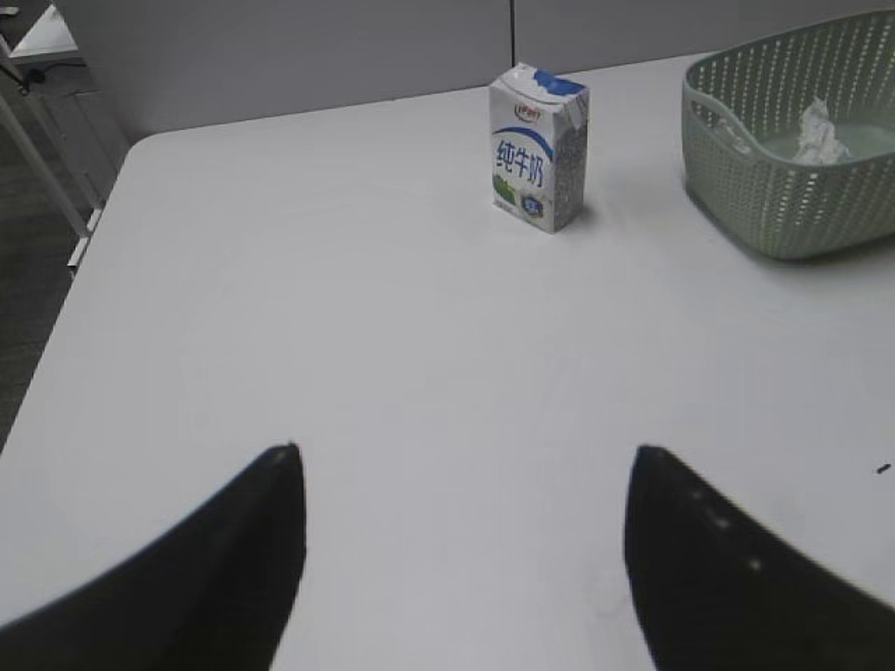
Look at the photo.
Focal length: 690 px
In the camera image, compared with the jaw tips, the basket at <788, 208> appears higher.
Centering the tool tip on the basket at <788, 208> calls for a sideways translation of 19.8 cm right.
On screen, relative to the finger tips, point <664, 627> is lower.
